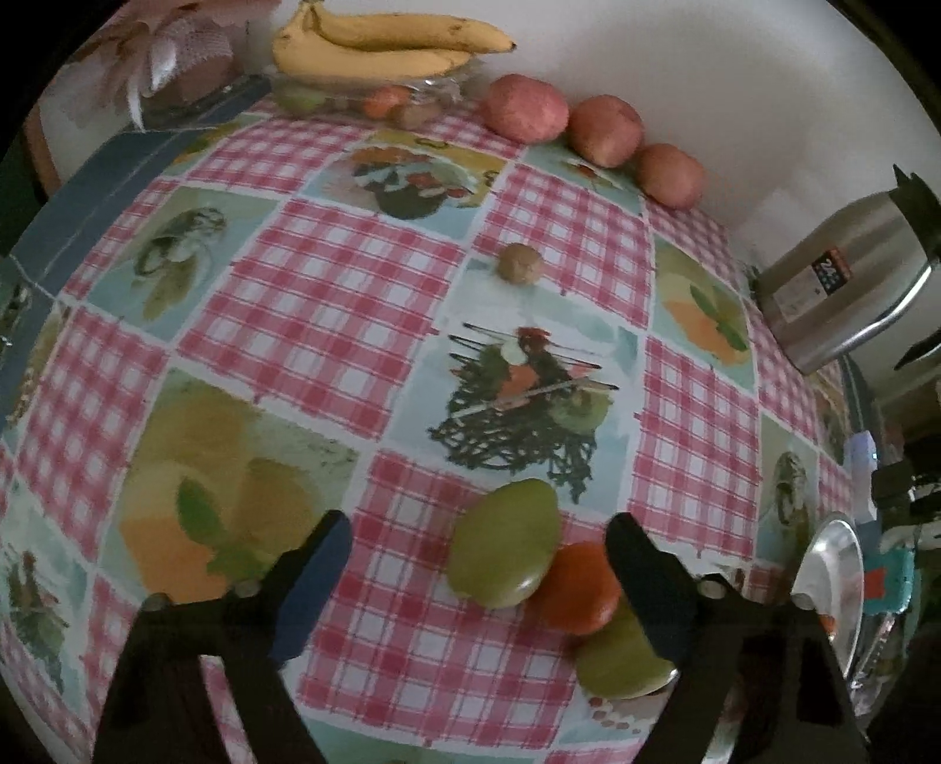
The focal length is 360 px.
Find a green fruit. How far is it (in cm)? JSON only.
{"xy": [504, 542], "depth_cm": 11.9}
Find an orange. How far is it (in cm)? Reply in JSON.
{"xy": [576, 597], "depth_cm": 11.8}
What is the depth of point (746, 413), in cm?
21.9
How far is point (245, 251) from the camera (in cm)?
16.5
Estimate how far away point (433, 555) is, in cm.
14.4
